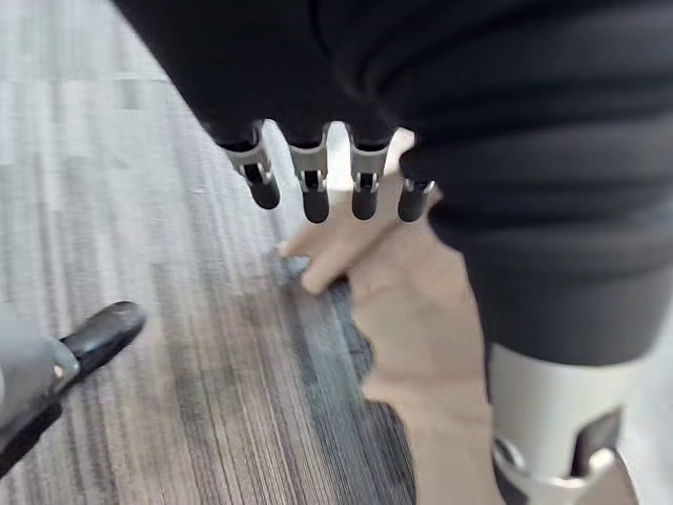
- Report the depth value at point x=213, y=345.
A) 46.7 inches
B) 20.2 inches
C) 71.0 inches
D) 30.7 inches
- B
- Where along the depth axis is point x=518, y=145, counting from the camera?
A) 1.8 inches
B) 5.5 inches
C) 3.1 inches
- A
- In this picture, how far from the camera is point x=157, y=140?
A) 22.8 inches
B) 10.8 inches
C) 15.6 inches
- A
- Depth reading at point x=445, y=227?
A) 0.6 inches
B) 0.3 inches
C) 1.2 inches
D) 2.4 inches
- D
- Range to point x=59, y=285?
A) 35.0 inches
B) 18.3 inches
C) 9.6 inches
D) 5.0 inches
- B
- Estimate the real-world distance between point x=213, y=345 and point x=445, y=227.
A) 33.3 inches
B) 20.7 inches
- B
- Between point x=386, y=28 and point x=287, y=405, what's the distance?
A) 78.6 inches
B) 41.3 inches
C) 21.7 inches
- C
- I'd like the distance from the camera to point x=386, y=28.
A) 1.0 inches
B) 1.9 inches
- B
